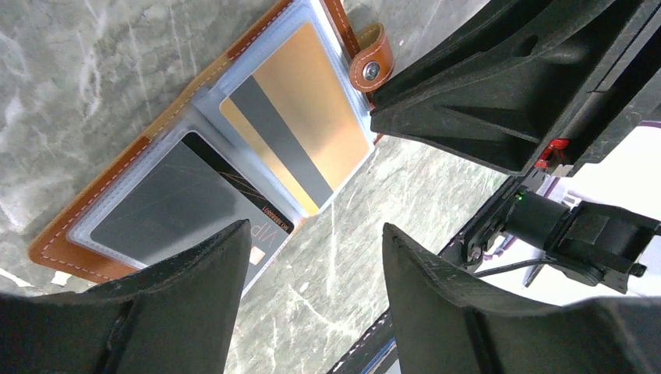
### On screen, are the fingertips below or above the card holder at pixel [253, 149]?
below

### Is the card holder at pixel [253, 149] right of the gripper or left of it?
left

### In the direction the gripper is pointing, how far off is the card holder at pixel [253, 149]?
approximately 0.027m

